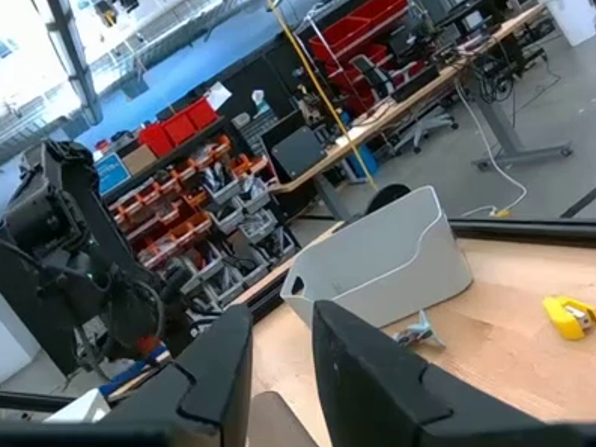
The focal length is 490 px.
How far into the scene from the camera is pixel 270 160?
253.3cm

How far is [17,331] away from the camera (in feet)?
13.946

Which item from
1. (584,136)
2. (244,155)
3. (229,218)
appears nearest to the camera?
(229,218)

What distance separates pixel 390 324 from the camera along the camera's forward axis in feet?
1.754

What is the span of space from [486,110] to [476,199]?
58.2 cm

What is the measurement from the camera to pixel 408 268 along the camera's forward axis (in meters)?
0.503

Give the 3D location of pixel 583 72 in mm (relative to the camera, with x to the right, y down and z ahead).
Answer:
(2156, -1148, 4075)

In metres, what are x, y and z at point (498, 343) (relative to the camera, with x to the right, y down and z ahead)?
(0.162, 0.099, 0.419)

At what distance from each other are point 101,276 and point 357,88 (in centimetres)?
324.3

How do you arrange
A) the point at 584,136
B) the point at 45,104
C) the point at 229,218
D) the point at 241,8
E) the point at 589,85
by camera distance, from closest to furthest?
the point at 229,218
the point at 584,136
the point at 589,85
the point at 45,104
the point at 241,8

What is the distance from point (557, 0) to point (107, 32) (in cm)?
370.1

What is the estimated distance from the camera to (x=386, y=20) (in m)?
3.875

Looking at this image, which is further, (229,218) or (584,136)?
(584,136)

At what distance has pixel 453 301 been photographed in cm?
51.1

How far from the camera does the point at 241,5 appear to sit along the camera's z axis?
4484mm

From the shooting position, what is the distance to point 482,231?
0.596 meters

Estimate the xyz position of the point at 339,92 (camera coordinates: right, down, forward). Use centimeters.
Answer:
(29.4, -97.9, 376.4)

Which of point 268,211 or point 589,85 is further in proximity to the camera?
point 589,85

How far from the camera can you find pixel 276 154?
7.987 ft

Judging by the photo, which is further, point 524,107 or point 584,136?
point 524,107

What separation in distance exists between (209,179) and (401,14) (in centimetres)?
236.1

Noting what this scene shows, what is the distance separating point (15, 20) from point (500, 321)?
399.0 cm

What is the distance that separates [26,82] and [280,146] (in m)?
2.820
